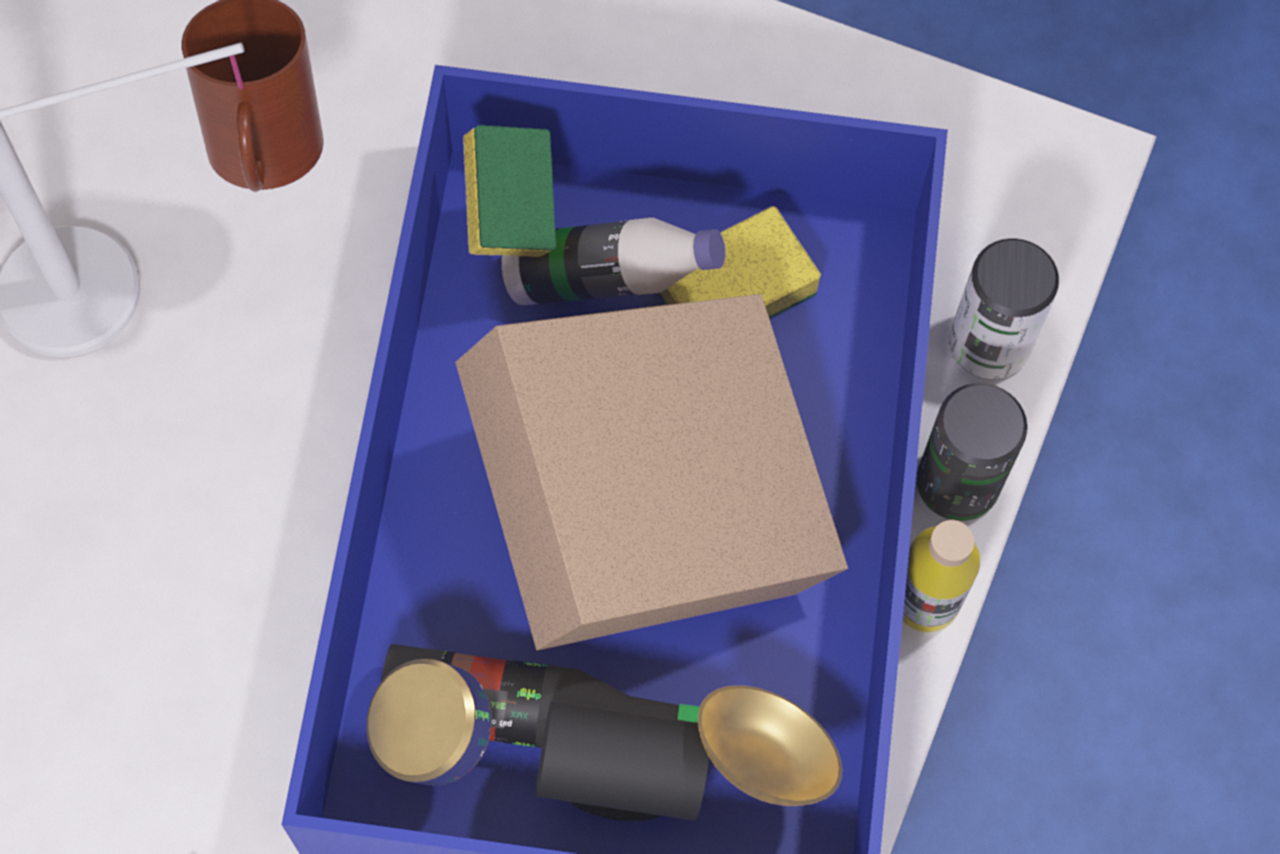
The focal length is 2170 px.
Looking at this photo, what's the depth of the mug located at (258,114)? Tell me briefly. Answer: 1.53 metres, roughly.
Pick the nearer of point (114,193) and point (556,574). Tell me briefly. Answer: Going with point (556,574).
How far does the can located at (971,451) sit from the mug located at (258,114)? Tell me briefly. Answer: Approximately 0.56 metres.
Is the can located at (971,451) in excess of 3 metres from the lens? Answer: No
Which one is closer to the lens, point (822,827) or point (1144,634), in this image? Tell me briefly. Answer: point (822,827)
Please tell me the depth of point (498,700) as seen from the camera. Tell me briefly. Answer: About 1.55 metres.
What depth would a depth sensor at the camera report for point (539,693)? Answer in a sentence. Answer: Point (539,693) sits about 1.55 metres away.
What's the z-distance of point (819,3) from the camera? Tell me briefly. Answer: Somewhere near 2.59 metres.
